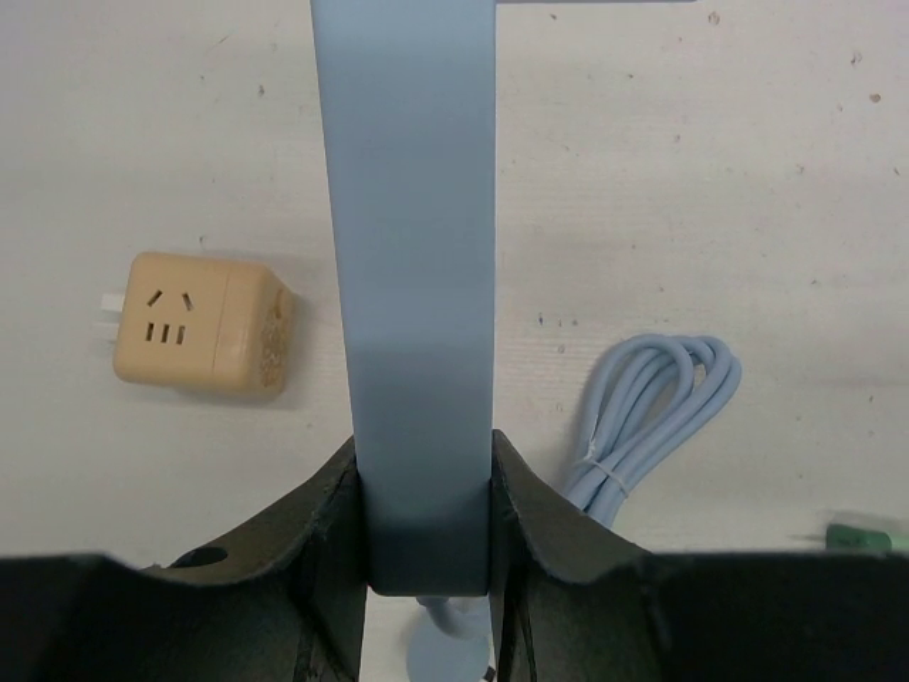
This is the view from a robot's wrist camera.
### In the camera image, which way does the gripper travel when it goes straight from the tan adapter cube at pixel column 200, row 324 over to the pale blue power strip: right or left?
right

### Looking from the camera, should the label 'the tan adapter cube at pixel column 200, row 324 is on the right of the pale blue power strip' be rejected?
yes

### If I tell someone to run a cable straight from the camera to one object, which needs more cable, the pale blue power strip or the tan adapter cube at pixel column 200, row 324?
the tan adapter cube

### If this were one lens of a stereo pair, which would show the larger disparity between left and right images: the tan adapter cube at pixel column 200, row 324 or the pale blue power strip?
the pale blue power strip

